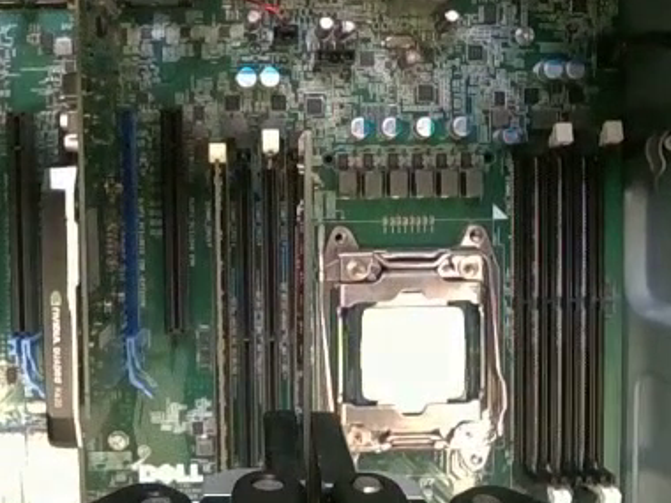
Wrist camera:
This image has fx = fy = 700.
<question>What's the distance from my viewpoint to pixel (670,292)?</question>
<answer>11.2 in</answer>
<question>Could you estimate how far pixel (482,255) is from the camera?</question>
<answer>11.6 in</answer>
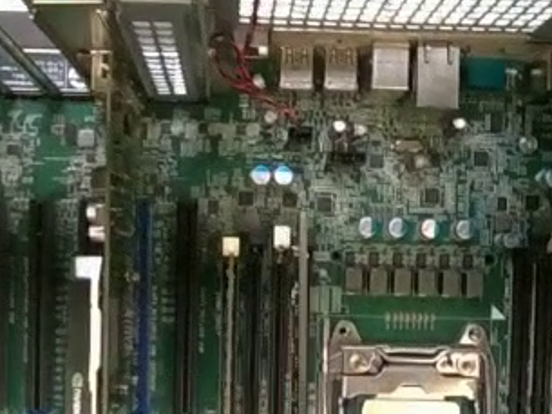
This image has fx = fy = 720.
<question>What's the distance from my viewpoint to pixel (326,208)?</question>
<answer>12.1 in</answer>
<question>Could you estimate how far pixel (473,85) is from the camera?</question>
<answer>12.3 in</answer>
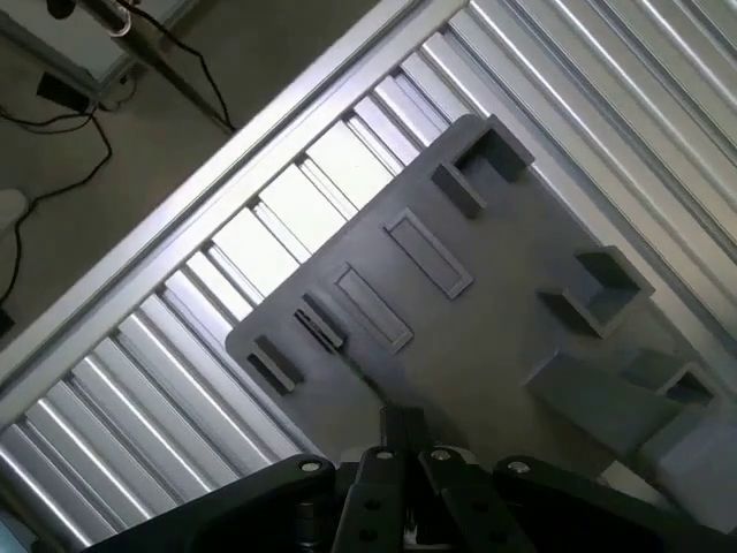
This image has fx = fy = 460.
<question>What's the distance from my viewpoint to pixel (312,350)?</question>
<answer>10.7 in</answer>
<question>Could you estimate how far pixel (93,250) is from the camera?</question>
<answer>44.8 in</answer>
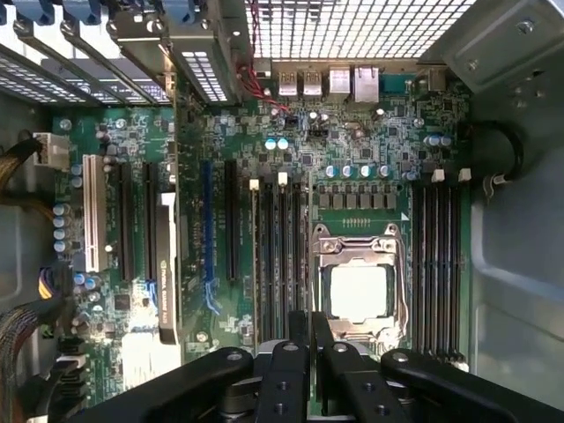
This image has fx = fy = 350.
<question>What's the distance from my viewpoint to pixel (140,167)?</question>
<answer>10.4 in</answer>
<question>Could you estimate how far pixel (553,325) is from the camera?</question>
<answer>7.6 in</answer>
